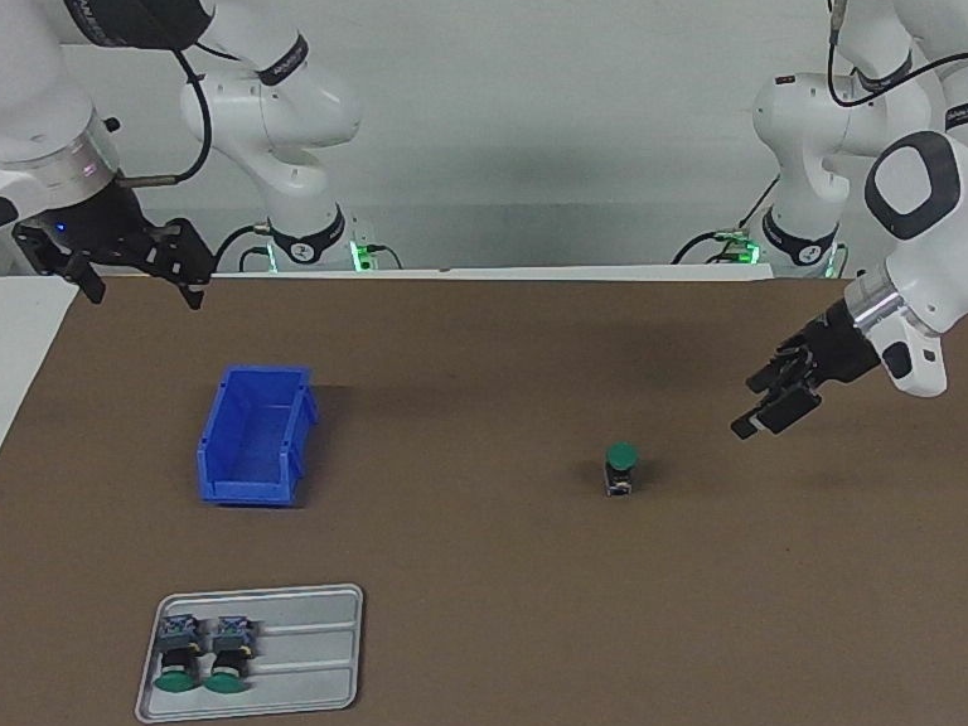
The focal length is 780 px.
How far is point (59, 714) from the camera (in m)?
0.840
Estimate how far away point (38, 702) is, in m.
0.844
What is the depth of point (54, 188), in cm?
55.1
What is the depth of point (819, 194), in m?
1.211
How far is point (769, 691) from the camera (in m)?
0.872
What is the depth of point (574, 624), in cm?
91.0
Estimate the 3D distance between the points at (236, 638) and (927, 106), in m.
1.148
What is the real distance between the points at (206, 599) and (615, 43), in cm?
129.6
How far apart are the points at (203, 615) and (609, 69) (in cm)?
131.3
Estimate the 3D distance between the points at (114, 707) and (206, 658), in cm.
10.4
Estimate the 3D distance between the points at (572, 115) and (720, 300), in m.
0.711
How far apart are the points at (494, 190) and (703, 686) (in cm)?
133.9
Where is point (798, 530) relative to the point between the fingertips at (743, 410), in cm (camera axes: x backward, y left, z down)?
-12.6, -10.2, 14.9
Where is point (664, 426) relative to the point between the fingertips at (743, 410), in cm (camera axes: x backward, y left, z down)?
-21.9, 5.5, 1.7
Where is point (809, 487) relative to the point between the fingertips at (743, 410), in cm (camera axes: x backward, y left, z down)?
-16.1, -12.8, 9.7
